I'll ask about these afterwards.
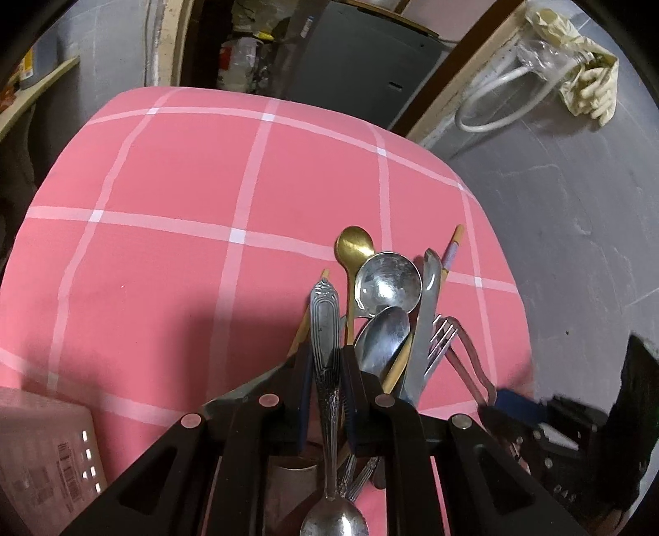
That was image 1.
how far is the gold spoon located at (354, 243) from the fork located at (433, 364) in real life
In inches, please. Roughly 3.8 inches in a straight line.
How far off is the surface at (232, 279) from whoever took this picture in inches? I'd estimate 5.2 inches.
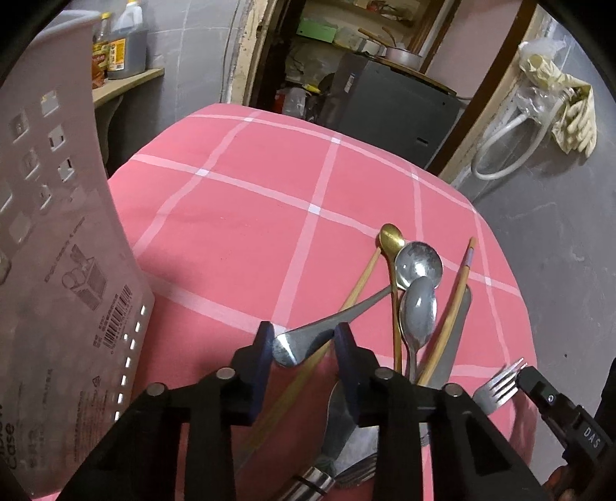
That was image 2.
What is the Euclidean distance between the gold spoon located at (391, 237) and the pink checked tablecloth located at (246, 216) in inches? Best guess: 4.4 inches.
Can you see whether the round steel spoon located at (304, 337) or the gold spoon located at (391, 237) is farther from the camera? The gold spoon is more distant.
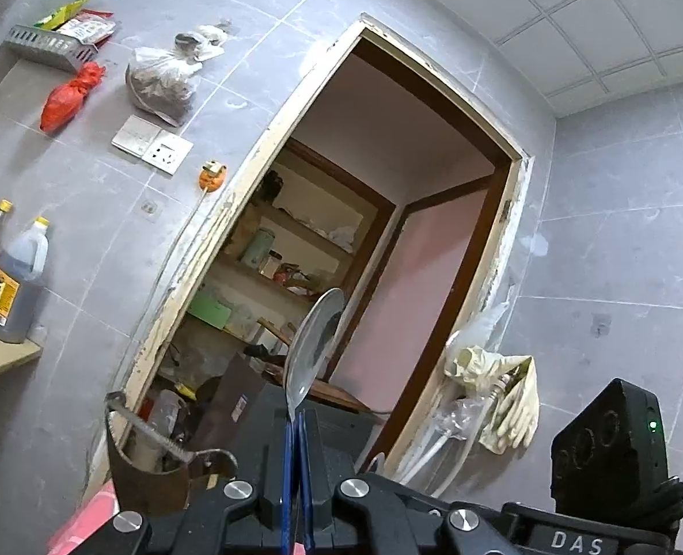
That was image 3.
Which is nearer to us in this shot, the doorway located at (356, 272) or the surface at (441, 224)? That's the surface at (441, 224).
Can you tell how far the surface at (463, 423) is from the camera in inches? About 30.5 inches.
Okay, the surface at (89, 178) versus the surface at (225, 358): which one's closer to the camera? The surface at (89, 178) is nearer.
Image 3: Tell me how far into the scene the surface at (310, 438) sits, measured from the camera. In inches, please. 3.9 inches, roughly.
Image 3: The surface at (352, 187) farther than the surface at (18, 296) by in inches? About 66.7 inches further away.
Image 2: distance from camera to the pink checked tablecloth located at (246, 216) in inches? 6.5 inches from the camera.
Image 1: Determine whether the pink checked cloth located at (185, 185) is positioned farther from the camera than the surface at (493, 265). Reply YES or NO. NO
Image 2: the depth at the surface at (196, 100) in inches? I'd say 18.9 inches.
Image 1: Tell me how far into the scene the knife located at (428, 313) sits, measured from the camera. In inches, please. Roughly 6.0 inches.
